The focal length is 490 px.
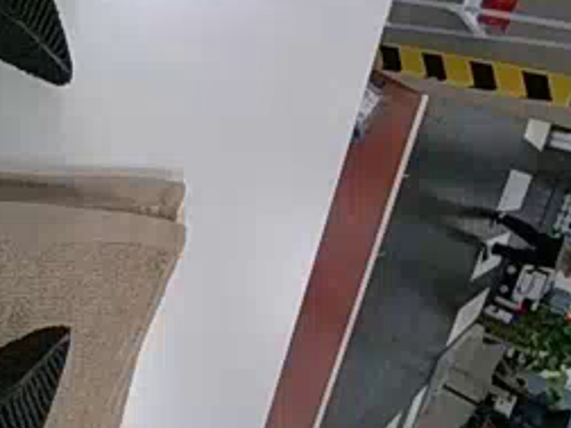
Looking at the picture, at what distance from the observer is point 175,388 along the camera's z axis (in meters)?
0.350

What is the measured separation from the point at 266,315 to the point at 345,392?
3518mm

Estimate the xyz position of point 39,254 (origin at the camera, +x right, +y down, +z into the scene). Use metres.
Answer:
(-0.110, 0.018, 0.215)

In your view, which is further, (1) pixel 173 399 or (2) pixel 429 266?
(2) pixel 429 266

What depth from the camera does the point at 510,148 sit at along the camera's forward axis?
551.6cm

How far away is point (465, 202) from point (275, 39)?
4.720 meters

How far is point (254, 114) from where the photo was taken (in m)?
0.319

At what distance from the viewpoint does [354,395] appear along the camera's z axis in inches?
152.62

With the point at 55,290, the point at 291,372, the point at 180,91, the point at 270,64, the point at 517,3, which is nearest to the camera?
the point at 55,290

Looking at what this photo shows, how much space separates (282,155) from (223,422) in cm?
23.7

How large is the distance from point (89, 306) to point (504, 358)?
10123mm

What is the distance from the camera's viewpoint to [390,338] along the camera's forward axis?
13.680 feet

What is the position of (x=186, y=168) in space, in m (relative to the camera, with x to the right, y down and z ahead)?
(-0.058, -0.027, 0.286)

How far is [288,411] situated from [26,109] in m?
3.124

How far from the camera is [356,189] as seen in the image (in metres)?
2.665

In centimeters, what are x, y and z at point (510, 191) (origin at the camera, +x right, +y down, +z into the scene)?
(290.0, -29.5, 642.5)

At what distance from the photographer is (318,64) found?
0.357 m

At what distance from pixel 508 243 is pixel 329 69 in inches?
323.71

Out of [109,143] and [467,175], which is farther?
[467,175]

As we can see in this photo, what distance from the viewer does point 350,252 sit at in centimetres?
289.8

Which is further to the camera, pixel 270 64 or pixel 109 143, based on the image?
pixel 270 64

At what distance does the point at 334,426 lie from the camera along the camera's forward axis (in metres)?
3.713

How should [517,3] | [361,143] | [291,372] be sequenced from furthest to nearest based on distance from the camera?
[291,372]
[361,143]
[517,3]
